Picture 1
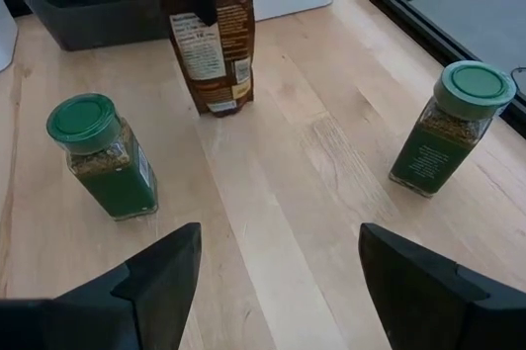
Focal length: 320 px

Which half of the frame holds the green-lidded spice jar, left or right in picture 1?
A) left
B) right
B)
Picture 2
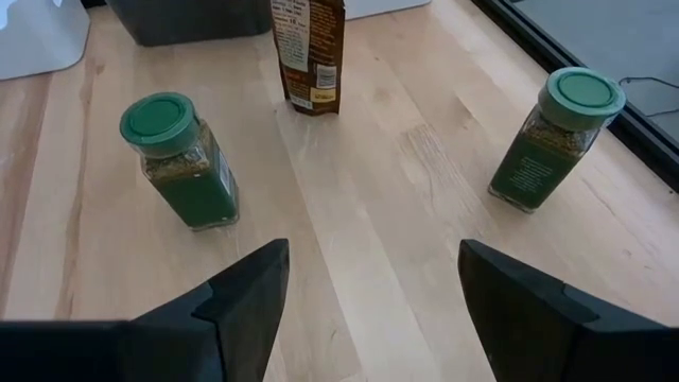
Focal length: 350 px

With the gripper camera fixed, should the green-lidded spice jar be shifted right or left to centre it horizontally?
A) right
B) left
B)
